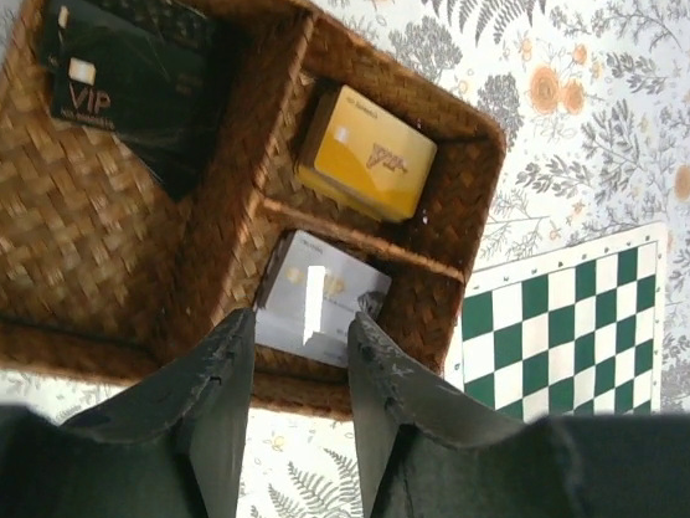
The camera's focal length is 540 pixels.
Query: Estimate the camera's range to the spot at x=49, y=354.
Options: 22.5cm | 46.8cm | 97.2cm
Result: 22.5cm
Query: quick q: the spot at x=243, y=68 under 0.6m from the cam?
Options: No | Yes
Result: Yes
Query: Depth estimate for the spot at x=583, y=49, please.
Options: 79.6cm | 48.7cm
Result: 48.7cm
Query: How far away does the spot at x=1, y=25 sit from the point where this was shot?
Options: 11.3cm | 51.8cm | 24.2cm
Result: 24.2cm
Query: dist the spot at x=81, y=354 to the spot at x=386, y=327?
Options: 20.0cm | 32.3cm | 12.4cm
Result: 20.0cm
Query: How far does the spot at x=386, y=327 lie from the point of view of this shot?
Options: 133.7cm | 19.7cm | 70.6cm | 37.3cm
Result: 37.3cm
